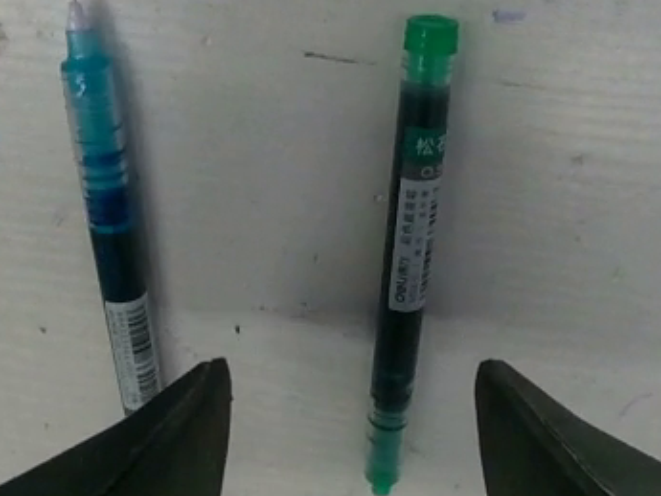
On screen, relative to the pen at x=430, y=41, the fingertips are lower.
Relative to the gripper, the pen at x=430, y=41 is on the right.
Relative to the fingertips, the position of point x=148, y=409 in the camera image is lower.
